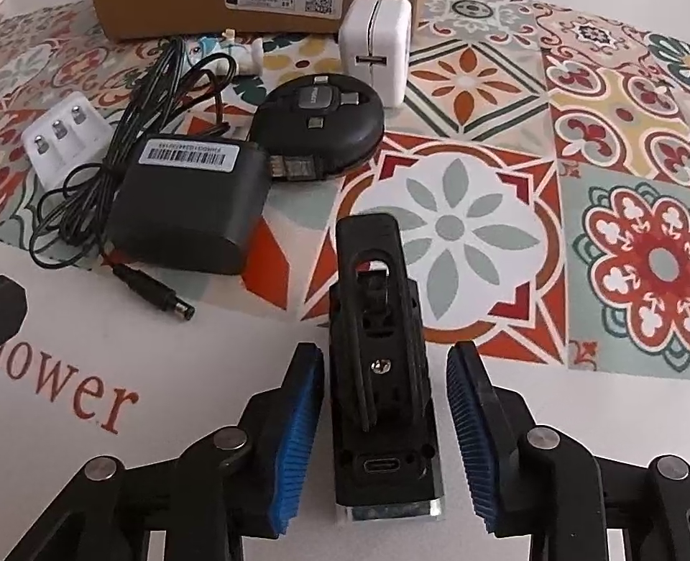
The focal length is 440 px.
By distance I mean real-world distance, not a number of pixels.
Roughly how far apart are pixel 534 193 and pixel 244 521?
0.159 metres

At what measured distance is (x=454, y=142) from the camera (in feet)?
0.610

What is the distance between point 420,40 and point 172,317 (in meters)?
0.208

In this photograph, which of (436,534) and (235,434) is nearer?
(235,434)

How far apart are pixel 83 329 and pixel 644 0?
0.505 meters

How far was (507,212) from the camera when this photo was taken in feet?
0.539

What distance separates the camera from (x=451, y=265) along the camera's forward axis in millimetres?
154

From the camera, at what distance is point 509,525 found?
0.066 metres

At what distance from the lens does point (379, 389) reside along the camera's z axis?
102 millimetres

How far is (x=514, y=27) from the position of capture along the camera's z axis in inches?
9.65

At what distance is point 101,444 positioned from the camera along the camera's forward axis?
5.01 inches

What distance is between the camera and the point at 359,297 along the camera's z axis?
10.6 centimetres

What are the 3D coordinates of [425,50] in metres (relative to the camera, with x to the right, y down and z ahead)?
(0.045, -0.133, 0.230)

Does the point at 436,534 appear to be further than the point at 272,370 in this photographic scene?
No

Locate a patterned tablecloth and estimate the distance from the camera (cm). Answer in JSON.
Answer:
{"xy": [666, 193], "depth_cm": 16.5}

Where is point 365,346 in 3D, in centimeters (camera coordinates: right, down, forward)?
(0.5, 1.5, 10.3)

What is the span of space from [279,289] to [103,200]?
0.278ft

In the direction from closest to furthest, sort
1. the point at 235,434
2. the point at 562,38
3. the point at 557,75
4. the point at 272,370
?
the point at 235,434 → the point at 272,370 → the point at 557,75 → the point at 562,38

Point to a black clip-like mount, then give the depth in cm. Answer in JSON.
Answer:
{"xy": [382, 365], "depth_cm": 10.3}
